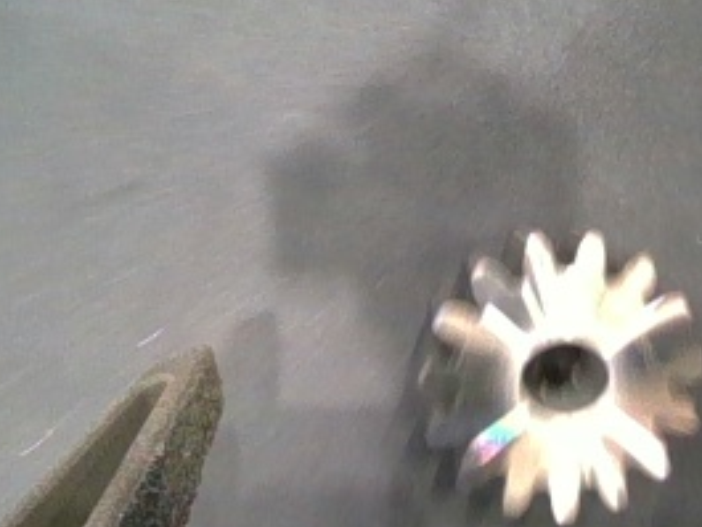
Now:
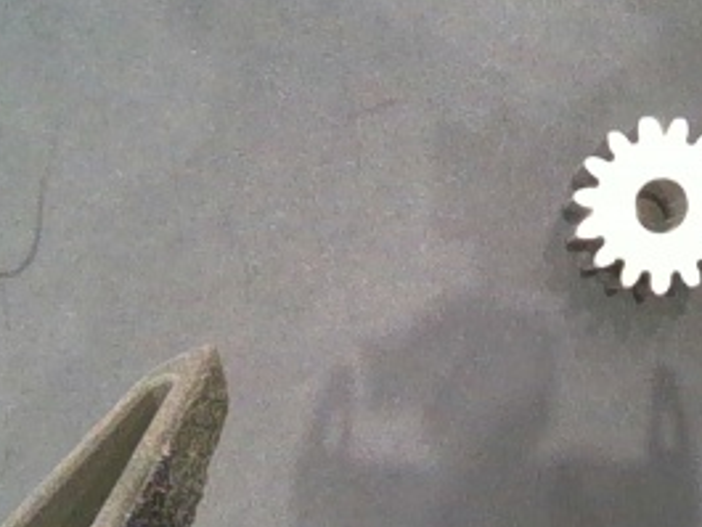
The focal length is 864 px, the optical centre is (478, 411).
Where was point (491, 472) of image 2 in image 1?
out of view
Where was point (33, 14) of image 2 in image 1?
out of view
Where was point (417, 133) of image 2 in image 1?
[179, 235]
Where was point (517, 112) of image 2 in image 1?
[339, 194]
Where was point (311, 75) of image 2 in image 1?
out of view
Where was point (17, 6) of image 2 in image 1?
out of view
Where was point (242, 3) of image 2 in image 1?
out of view
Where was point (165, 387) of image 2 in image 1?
on the gripper
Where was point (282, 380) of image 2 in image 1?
out of view
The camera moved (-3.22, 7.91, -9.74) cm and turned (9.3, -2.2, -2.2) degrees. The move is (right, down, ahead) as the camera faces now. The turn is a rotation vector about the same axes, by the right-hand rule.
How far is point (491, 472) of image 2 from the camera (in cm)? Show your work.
Match in image 1: out of view, so can't triangulate
Estimated depth ≈ 28.4 cm
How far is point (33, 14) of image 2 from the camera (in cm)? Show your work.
Match in image 1: out of view, so can't triangulate
Estimated depth ≈ 26.7 cm
